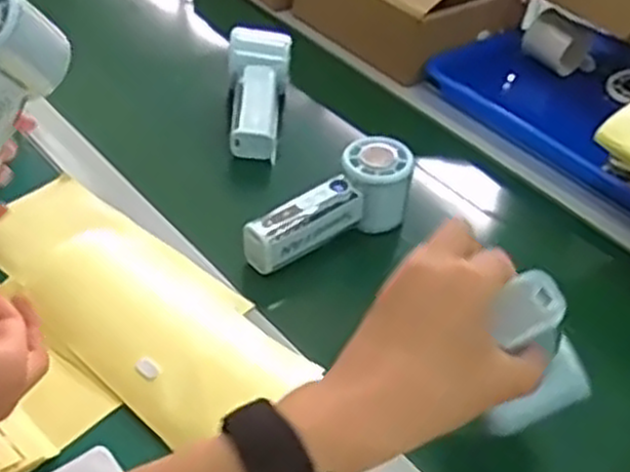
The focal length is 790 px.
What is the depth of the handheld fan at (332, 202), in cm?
63.2
